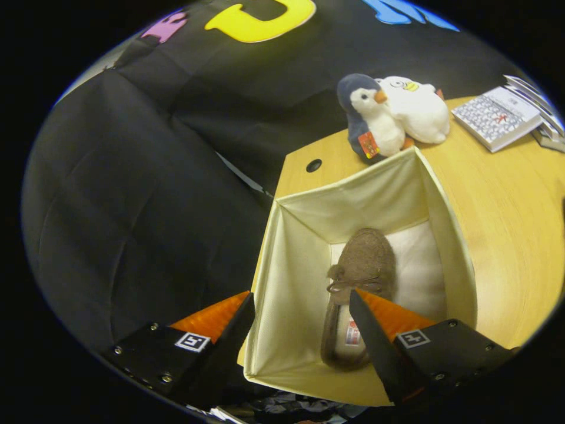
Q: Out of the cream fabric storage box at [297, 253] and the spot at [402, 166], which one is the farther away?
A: The cream fabric storage box at [297, 253] lies farther out.
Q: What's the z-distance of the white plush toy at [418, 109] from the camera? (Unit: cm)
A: It's 25.2cm away.
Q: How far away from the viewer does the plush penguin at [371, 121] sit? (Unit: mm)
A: It's about 304mm away.
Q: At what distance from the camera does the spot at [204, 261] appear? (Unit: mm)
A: Approximately 676mm.
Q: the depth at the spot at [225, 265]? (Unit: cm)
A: 73.6cm, roughly.
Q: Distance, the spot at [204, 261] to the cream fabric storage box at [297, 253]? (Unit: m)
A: That's roughly 0.539m.
